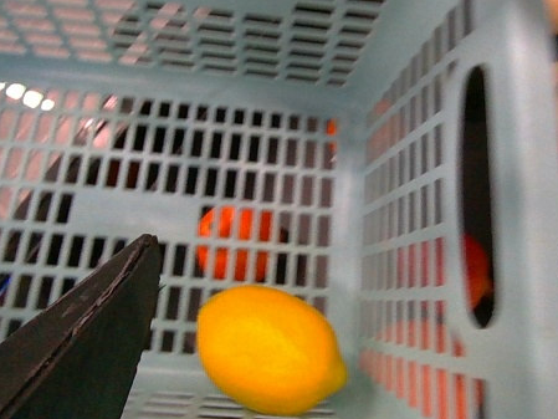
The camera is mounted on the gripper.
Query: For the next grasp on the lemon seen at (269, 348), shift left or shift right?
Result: left
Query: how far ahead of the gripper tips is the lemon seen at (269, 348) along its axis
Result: 97 millimetres
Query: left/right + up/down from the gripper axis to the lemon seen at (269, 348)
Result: 34 millimetres to the left; 156 millimetres down
